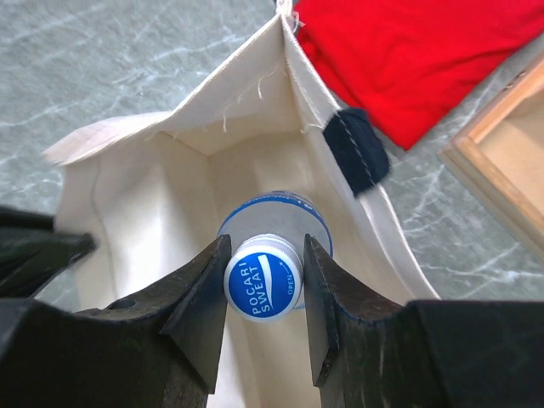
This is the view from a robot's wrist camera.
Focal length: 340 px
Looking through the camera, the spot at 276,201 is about 160 mm away.
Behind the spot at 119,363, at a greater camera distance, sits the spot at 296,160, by 356 mm.
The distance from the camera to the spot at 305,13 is 374 mm.
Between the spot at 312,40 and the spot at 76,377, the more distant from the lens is the spot at 312,40.
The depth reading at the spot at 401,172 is 416 mm.
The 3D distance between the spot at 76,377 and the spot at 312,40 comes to 409 mm.
